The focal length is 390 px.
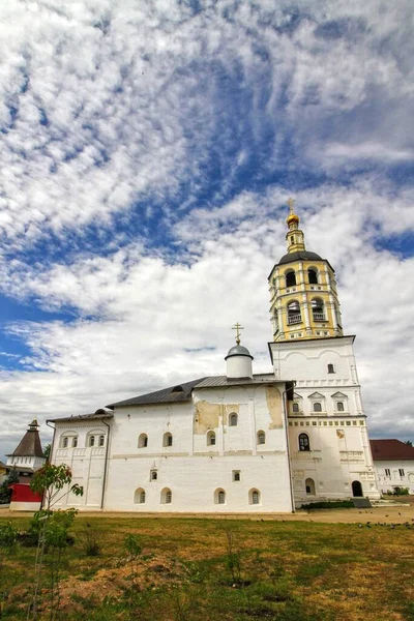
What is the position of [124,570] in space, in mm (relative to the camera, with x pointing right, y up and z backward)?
(-1850, -5851, -8688)

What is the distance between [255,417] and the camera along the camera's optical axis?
23719mm

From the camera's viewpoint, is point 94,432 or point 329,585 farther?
point 94,432

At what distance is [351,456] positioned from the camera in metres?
28.1

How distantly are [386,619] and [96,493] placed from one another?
22.8 m

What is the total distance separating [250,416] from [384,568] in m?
15.1

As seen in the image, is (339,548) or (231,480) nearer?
(339,548)

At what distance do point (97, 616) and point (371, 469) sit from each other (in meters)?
26.0

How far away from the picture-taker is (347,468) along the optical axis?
91.5ft

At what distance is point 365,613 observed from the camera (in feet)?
20.9

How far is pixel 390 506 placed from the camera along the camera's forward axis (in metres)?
25.4

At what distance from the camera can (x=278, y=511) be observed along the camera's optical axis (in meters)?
21.4

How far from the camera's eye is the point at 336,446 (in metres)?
28.5

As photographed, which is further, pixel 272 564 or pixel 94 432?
pixel 94 432

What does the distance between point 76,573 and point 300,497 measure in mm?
22370

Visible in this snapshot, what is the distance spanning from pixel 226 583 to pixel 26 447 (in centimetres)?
6431

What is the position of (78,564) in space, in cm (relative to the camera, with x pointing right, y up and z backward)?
(-318, -627, -953)

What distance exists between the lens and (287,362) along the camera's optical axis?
3159 cm

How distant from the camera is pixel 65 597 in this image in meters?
7.15

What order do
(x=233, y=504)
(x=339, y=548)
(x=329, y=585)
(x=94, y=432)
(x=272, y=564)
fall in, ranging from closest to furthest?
(x=329, y=585) < (x=272, y=564) < (x=339, y=548) < (x=233, y=504) < (x=94, y=432)

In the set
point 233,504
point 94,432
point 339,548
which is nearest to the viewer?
point 339,548

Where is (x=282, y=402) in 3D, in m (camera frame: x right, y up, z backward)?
(4.59, -5.61, -23.66)

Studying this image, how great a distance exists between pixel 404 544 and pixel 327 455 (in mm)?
17769
